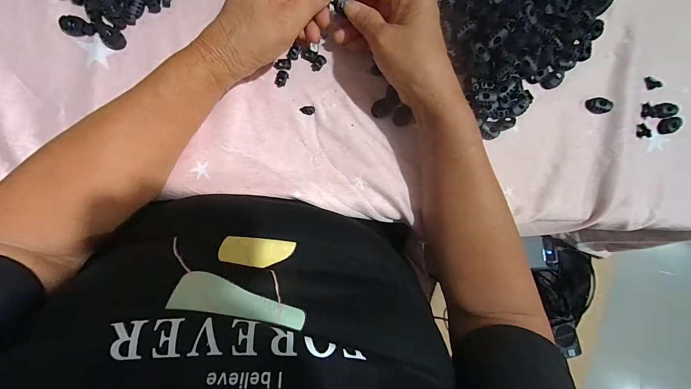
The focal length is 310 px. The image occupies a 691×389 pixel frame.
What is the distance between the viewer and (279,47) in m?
0.271

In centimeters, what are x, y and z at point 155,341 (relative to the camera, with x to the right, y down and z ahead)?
(-9.6, 7.5, 15.8)

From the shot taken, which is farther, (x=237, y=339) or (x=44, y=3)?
(x=44, y=3)

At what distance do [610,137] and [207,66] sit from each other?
1.417ft

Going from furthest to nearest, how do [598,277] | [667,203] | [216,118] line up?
[598,277]
[667,203]
[216,118]

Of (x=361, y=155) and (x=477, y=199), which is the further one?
(x=361, y=155)

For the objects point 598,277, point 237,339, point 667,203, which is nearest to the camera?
point 237,339

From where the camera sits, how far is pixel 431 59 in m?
0.257

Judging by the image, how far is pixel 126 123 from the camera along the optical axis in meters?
0.247

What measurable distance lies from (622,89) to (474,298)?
30.8 centimetres

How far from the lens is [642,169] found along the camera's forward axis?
1.169 ft

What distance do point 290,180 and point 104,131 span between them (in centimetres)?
15.3

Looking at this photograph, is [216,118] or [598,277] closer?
[216,118]

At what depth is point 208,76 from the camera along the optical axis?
0.263m

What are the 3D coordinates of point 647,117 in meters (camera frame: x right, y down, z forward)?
(0.356, -0.090, 0.366)

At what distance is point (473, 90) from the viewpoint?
0.332 m

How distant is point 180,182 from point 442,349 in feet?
0.926

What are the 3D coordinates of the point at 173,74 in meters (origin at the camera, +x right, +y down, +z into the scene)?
(-0.138, -0.097, 0.249)

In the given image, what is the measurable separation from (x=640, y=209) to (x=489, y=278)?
0.222 meters

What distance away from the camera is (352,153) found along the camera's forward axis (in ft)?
1.061

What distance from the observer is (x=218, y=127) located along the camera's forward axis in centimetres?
30.9

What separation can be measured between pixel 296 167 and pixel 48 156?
19.3 centimetres

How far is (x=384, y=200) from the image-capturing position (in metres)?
0.323
